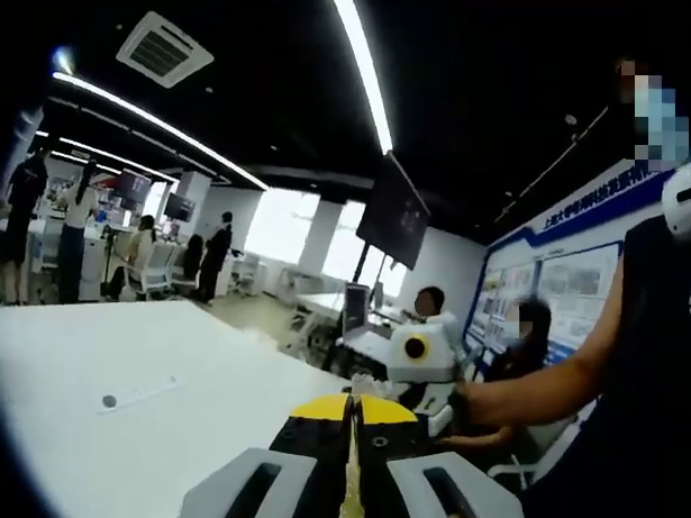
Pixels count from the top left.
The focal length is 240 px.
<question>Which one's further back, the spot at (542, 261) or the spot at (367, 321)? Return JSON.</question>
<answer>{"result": "spot at (542, 261)"}</answer>
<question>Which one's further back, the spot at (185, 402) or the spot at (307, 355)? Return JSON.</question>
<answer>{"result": "spot at (307, 355)"}</answer>
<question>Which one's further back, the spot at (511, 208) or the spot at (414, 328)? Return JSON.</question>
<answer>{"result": "spot at (511, 208)"}</answer>
